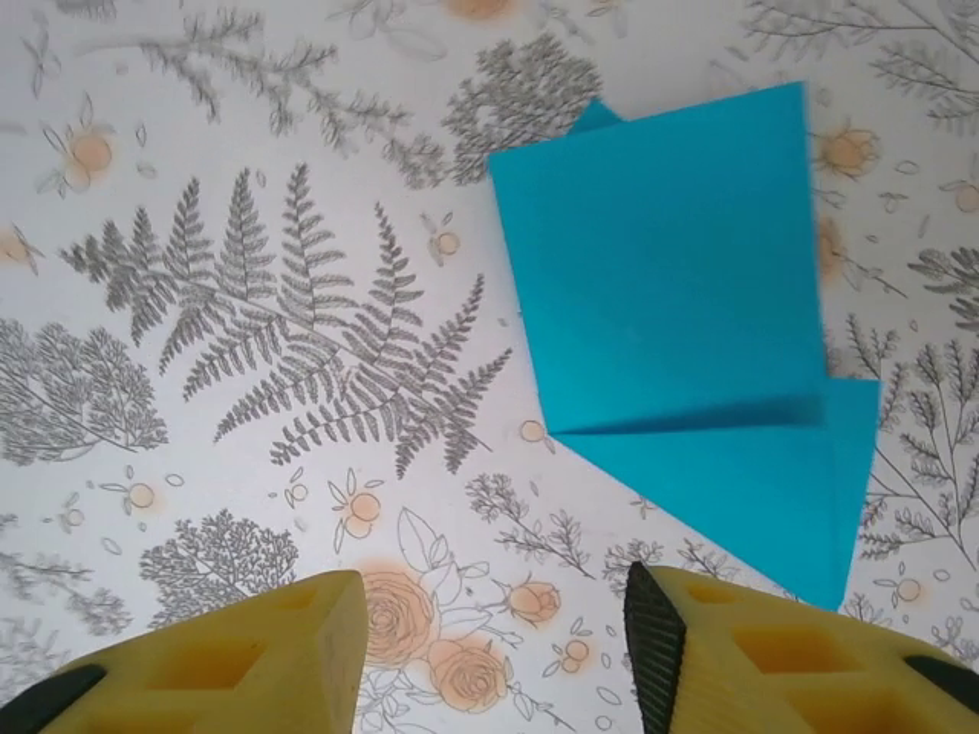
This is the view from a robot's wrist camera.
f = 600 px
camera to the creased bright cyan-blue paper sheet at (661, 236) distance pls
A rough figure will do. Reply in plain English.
Looks like 210 mm.
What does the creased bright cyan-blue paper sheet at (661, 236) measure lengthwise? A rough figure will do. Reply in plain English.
Somewhere around 166 mm.
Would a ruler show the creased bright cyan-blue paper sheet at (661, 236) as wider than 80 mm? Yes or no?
yes
